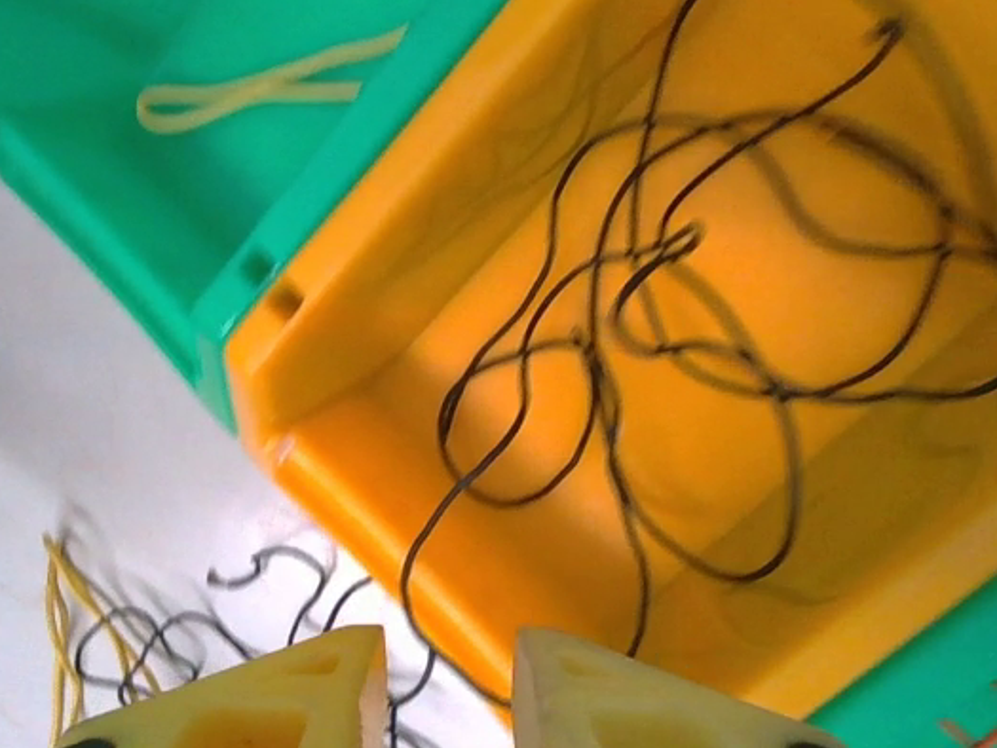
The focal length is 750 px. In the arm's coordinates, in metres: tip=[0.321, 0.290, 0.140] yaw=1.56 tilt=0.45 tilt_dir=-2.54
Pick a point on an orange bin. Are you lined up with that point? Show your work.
Orange bin: pixel (925, 490)
Spot straight below the gripper: (564, 475)
Error right in the picture: about 0.071 m
Error up in the picture: about 0.013 m (as if seen from straight overhead; perspective puts the point's pixel below the landing spot)
Picture right, in the arm's axes = (cos(yaw), sin(yaw)) = (cos(1.56), sin(1.56)) = (0.011, 1.000)
Picture up, in the arm's axes = (-sin(yaw), cos(yaw)) = (-1.000, 0.011)
Move = error right * picture right + error up * picture up = 0.071 * (0.011, 1.000) + 0.013 * (-1.000, 0.011) = (-0.012, 0.071) m
Target = tip + move = (0.321, 0.290) + (-0.012, 0.071) = (0.309, 0.361) m
Length of the move = sqrt((-0.012)^2 + 0.071^2) = 0.072 m
Lined up (within 0.02 m)? 0.072 >= 0.02, so no
